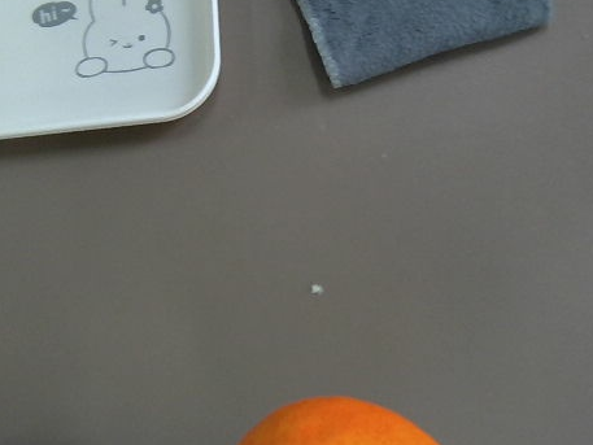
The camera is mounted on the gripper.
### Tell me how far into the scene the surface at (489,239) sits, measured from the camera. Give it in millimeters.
304

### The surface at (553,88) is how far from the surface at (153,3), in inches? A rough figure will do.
9

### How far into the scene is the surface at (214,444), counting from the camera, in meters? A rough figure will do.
0.31

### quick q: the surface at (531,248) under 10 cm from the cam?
No

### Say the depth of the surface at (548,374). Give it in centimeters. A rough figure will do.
29

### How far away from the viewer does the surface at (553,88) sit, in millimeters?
312

